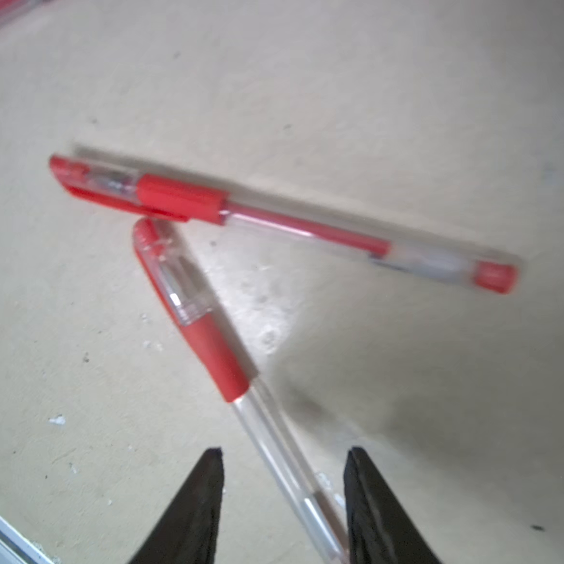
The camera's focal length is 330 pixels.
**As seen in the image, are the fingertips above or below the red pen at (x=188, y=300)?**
The fingertips appear below the red pen at (x=188, y=300) in the image.

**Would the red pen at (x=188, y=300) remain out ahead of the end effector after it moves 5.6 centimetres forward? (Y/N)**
N

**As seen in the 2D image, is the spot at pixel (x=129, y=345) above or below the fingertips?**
In the 2D image, the spot at pixel (x=129, y=345) is above the fingertips.

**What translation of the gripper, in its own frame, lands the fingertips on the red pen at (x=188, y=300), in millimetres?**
Using the gripper's own axes, the move from the fingertips to the red pen at (x=188, y=300) is 32 millimetres to the left, 32 millimetres up and 37 millimetres forward.

